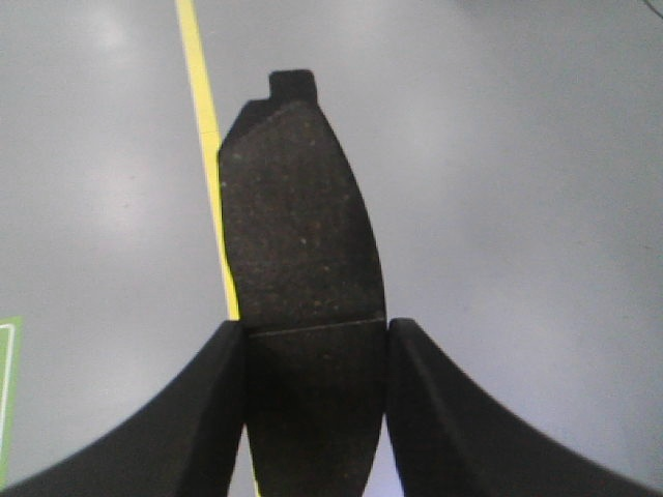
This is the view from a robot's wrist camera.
### Is the camera more than 60 cm away from the spot at pixel (88, 229)? Format: JSON
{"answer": true}

### Depth to the spot at pixel (150, 120), please. I need it in centimetres. Format: JSON
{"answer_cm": 140}

### Can you tell how far the spot at pixel (542, 246) is from the camera in centimetres? Format: JSON
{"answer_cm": 145}

### The spot at pixel (522, 467): less than 3 cm from camera? Format: JSON
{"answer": false}

### Give an estimate of the distance between the spot at pixel (239, 304) and the spot at pixel (150, 120). I need it in centimetres. Format: JSON
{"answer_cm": 139}

### Which lies at the greater depth: the spot at pixel (239, 304) or the spot at pixel (514, 338)? Format: JSON
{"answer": "spot at pixel (514, 338)"}

